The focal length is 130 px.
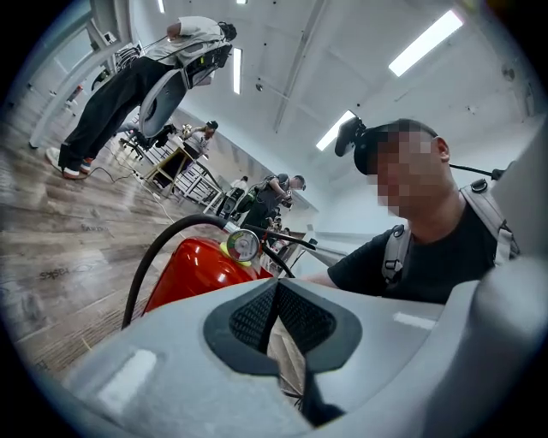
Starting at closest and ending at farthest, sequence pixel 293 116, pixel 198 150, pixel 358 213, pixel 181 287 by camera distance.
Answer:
pixel 181 287 < pixel 198 150 < pixel 358 213 < pixel 293 116

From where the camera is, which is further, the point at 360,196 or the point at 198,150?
the point at 360,196

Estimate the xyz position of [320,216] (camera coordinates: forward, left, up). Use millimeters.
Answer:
(3723, -1306, -48)

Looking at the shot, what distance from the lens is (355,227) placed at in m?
2.229

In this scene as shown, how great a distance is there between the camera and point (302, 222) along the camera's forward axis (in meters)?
4.416

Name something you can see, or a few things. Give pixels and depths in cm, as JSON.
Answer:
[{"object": "pressure gauge", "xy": [241, 245], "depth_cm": 14.3}]

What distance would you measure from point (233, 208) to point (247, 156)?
1.597 metres

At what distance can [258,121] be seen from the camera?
3.595 m

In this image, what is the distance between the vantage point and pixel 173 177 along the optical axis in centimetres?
164.9

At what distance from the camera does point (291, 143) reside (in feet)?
12.105

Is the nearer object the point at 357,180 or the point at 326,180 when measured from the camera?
the point at 357,180

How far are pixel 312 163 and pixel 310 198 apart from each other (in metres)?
1.149

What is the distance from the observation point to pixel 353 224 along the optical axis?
234.7cm

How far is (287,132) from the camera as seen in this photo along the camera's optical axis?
3.418 meters

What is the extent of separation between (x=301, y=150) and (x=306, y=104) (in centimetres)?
138.6

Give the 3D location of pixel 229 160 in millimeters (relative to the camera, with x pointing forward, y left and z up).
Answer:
(4368, 1719, 1999)

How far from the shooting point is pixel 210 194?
13.108ft

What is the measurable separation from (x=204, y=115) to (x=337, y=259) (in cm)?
516.3
